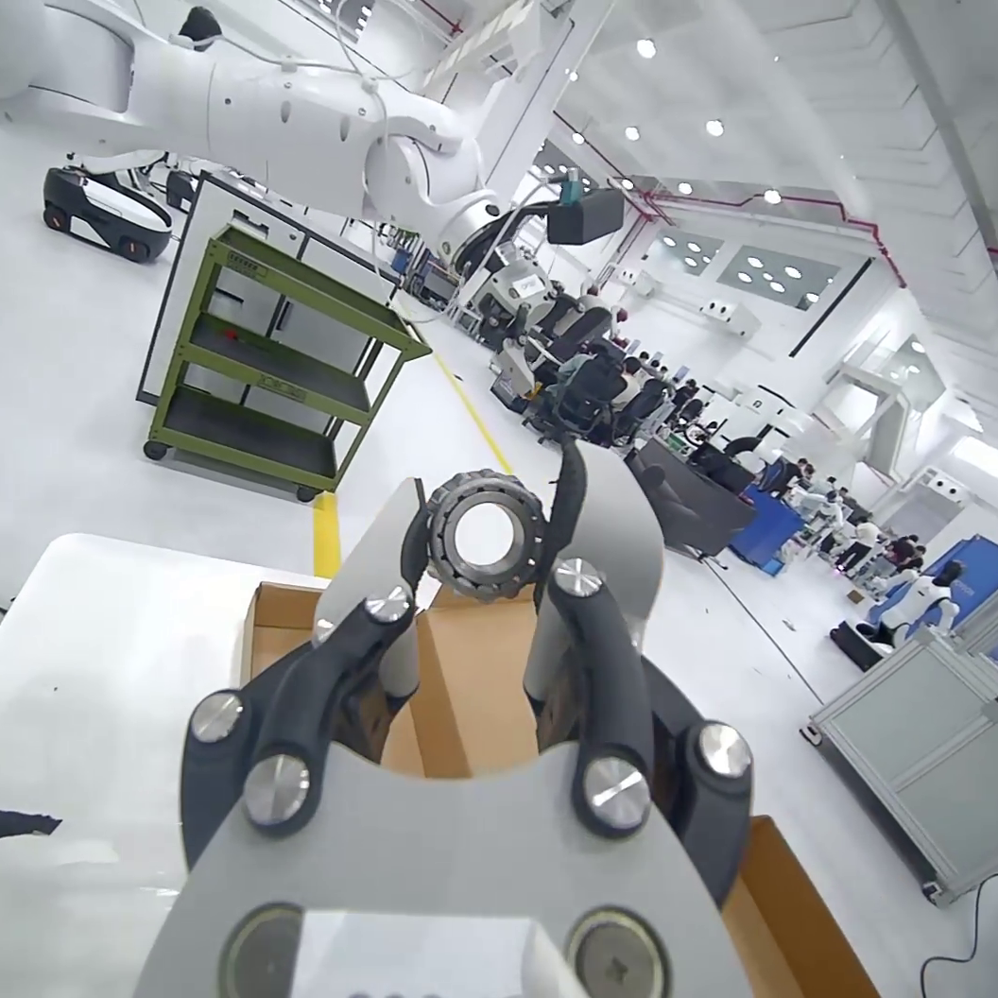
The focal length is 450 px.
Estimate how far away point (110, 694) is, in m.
0.41
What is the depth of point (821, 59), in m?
3.25
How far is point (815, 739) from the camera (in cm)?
234.2
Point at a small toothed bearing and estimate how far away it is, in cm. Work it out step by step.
Pixel: (467, 490)
Opposite edges: (486, 470), (488, 601)
Span in the image = sqrt((488 - 486)^2 + (601 - 470)^2) = 131 px
Actual span: about 3.5 cm
Distance from the camera = focal length * actual span / span in the image = 450 * 3.5 / 131 = 12.0 cm
